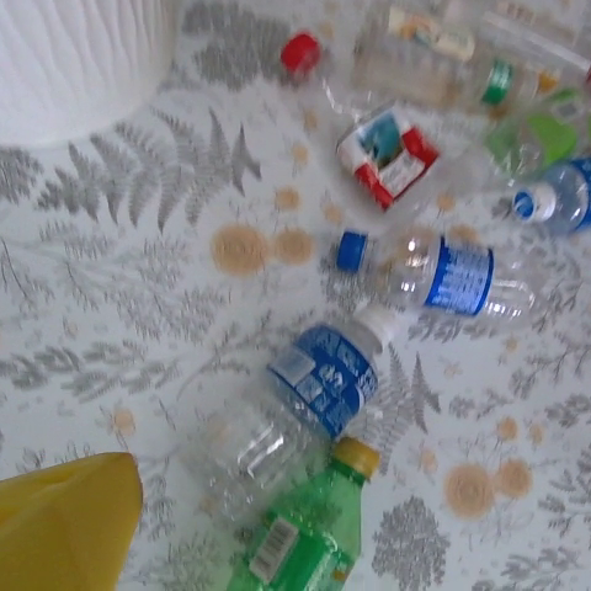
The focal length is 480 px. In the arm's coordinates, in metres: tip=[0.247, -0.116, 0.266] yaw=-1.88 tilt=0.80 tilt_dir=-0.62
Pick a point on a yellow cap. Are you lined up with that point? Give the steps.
Yellow cap: pixel (352, 452)
Spot straight below the gripper: (272, 453)
Offset right in the image ≈ 0.051 m
Offset up in the image ≈ 0.001 m
Image right, in the arm's axes = (cos(yaw), sin(yaw)) = (cos(-1.88), sin(-1.88)) = (-0.304, -0.953)
Image up, in the arm's axes = (-sin(yaw), cos(yaw)) = (0.953, -0.304)
Move = offset right × image right + offset up × image up = 0.051 × (-0.304, -0.953) + 0.001 × (0.953, -0.304) = (-0.015, -0.049) m
Target = tip + move = (0.247, -0.116) + (-0.015, -0.049) = (0.232, -0.165) m
Distance to move = √((-0.015)² + (-0.049)²) = 0.051 m
Lined up (within 0.02 m)? 0.051 ≥ 0.02, so no
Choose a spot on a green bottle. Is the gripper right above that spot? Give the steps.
Green bottle: pixel (305, 548)
Spot straight below the gripper: (272, 453)
Offset right in the image ≈ 0.020 m
Offset up in the image ≈ -0.050 m
Image right, in the arm's axes = (cos(yaw), sin(yaw)) = (cos(-1.88), sin(-1.88)) = (-0.304, -0.953)
Image up, in the arm's axes = (-sin(yaw), cos(yaw)) = (0.953, -0.304)
Move = offset right × image right + offset up × image up = 0.020 × (-0.304, -0.953) + (-0.050) × (0.953, -0.304) = (-0.054, -0.004) m
Target = tip + move = (0.247, -0.116) + (-0.054, -0.004) = (0.193, -0.120) m
Distance to move = √((-0.054)² + (-0.004)²) = 0.054 m
Lined up (within 0.02 m)? 0.054 ≥ 0.02, so no
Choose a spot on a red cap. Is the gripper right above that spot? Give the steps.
Red cap: pixel (299, 56)
Spot straight below the gripper: (272, 453)
Offset right in the image ≈ 0.006 m
Offset up in the image ≈ 0.291 m
Image right, in the arm's axes = (cos(yaw), sin(yaw)) = (cos(-1.88), sin(-1.88)) = (-0.304, -0.953)
Image up, in the arm's axes = (-sin(yaw), cos(yaw)) = (0.953, -0.304)
Move = offset right × image right + offset up × image up = 0.006 × (-0.304, -0.953) + 0.291 × (0.953, -0.304) = (0.275, -0.094) m
Target = tip + move = (0.247, -0.116) + (0.275, -0.094) = (0.522, -0.210) m
Distance to move = √(0.275² + (-0.094)²) = 0.291 m
Lined up (within 0.02 m)? 0.291 ≥ 0.02, so no
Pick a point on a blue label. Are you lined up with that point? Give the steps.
Blue label: pixel (464, 271)
Spot straight below the gripper: (272, 453)
Offset right in the image ≈ 0.128 m
Offset up in the image ≈ 0.123 m
Image right, in the arm's axes = (cos(yaw), sin(yaw)) = (cos(-1.88), sin(-1.88)) = (-0.304, -0.953)
Image up, in the arm's axes = (-sin(yaw), cos(yaw)) = (0.953, -0.304)
Move = offset right × image right + offset up × image up = 0.128 × (-0.304, -0.953) + 0.123 × (0.953, -0.304) = (0.078, -0.159) m
Target = tip + move = (0.247, -0.116) + (0.078, -0.159) = (0.325, -0.275) m
Distance to move = √(0.078² + (-0.159)²) = 0.177 m
Lined up (within 0.02 m)? 0.177 ≥ 0.02, so no
